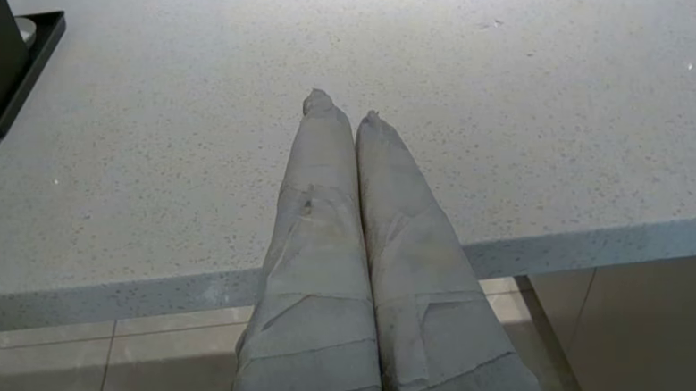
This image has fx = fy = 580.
Q1. what's the real distance the surface at (89, 25) to the surface at (14, 191)
Reply in plain English.
A1. Just about 29.3 cm.

Q2. Now find how far the surface at (378, 39) is from the surface at (59, 83). Reply in plain English.
A2. Best guess: 32.0 cm.

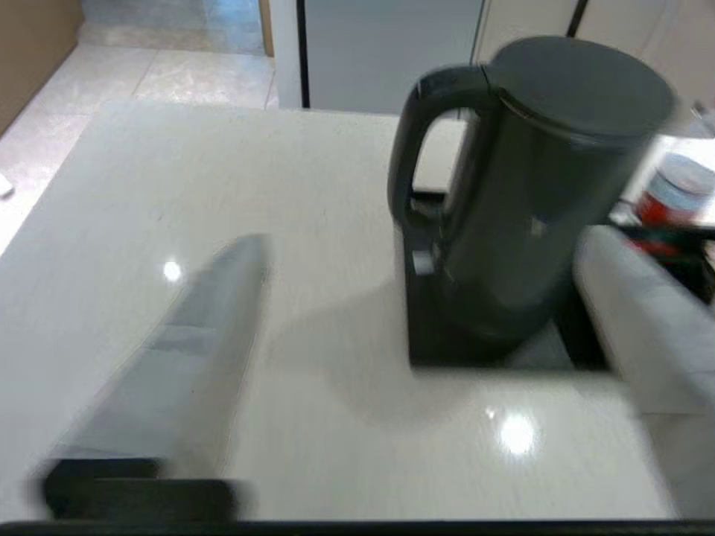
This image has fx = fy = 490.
Q3. what's the real distance the surface at (95, 265) to the kettle @ (544, 194)
Reply in plain English.
A3. Just about 45.8 cm.

Q4. Now find how far the surface at (25, 175) is from the surface at (126, 225). Reply in plain English.
A4. Best guess: 183.9 cm.

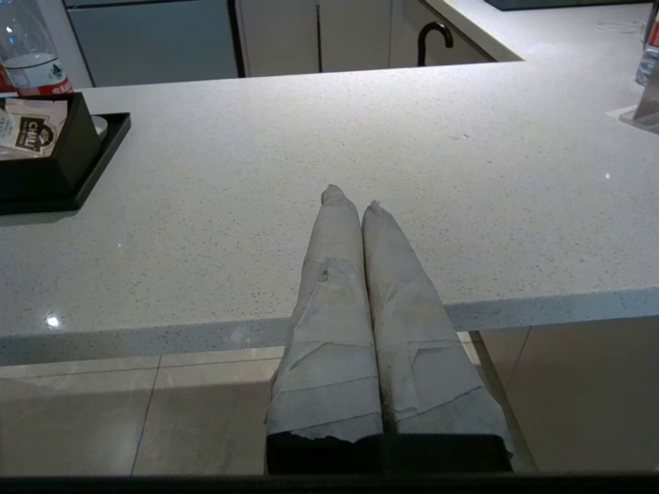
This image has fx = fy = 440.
Q5. what's the real distance the tray @ (94, 168) to the surface at (541, 337)
Reply in plain English.
A5. Just about 96.5 cm.

Q6. Now find how far the surface at (412, 144) is from the surface at (261, 150). Reply in plain English.
A6. Best guess: 19.9 cm.

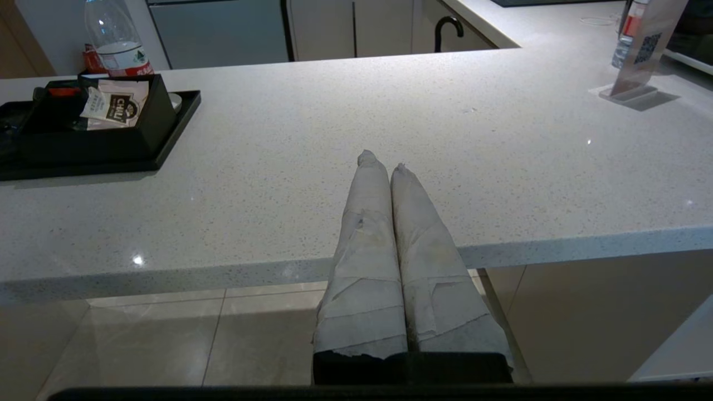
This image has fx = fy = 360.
Q7. what's the real distance the surface at (154, 253) to the surface at (470, 47)
Reply in plain English.
A7. Just about 106.6 cm.

Q8. Now find how far the surface at (87, 322) is from the sachet @ (114, 103). Reply in plain English.
A8. Best guess: 122.5 cm.

